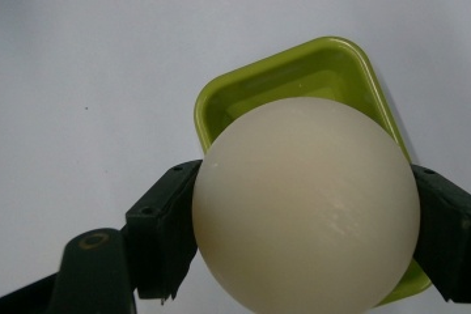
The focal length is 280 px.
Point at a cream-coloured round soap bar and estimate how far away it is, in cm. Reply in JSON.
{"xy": [306, 209], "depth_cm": 7.0}
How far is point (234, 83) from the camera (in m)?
0.14
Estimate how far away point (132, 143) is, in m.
0.18
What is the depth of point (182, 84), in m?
0.18
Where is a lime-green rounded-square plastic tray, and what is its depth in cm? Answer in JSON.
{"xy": [323, 69], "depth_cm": 15.5}
